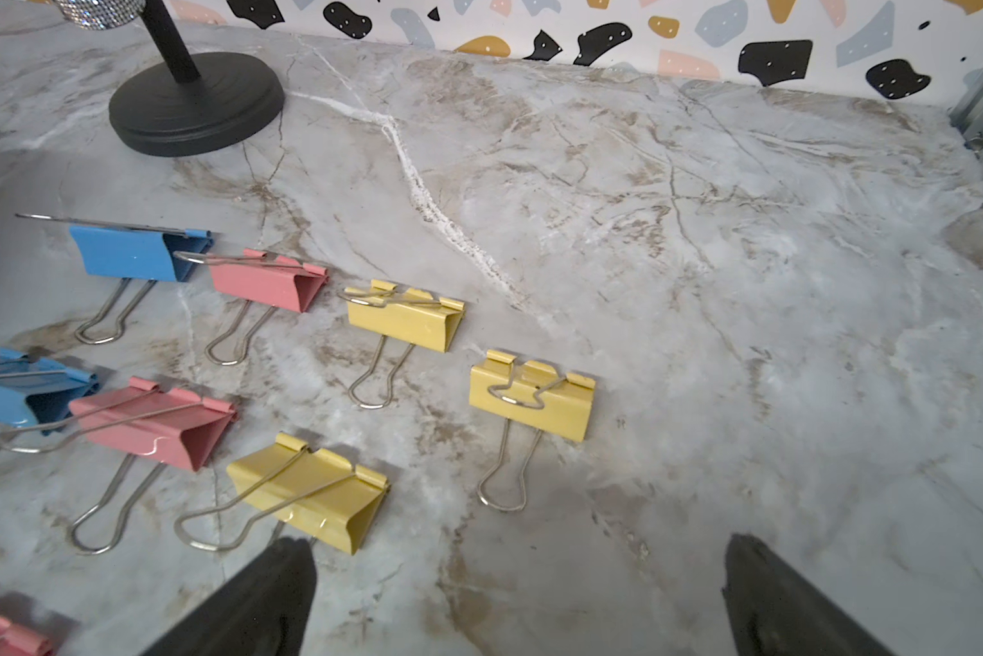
Q1. Would the gripper have to move left or right to meet the pink binder clip located at (x=281, y=283)?
A1. left

Q2. In a straight line, how far is the yellow binder clip located at (x=538, y=398) from the fingertips, in inches? A rough figure will do.
A2. 3 inches

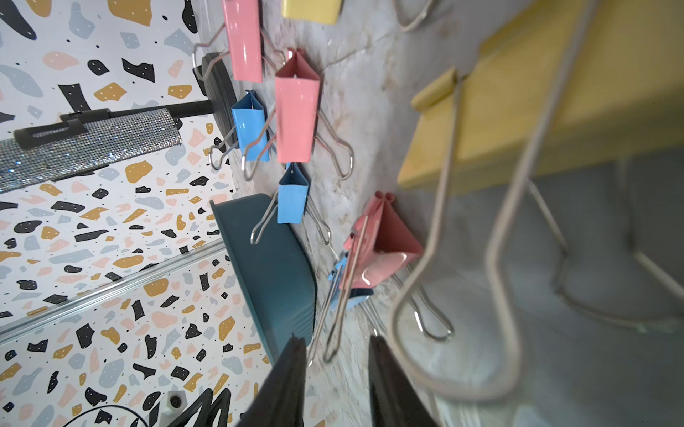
Q3. Would the gripper have to move left or right to meet the pink clip located at (x=298, y=80)?
A3. left

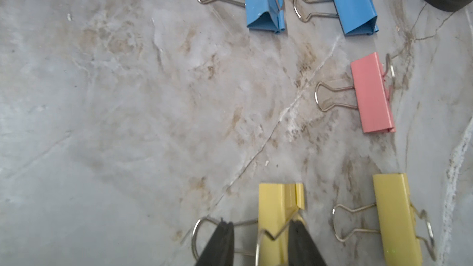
Q4. Would the gripper have to move left or right to meet the yellow clip located at (x=402, y=246)?
A4. right

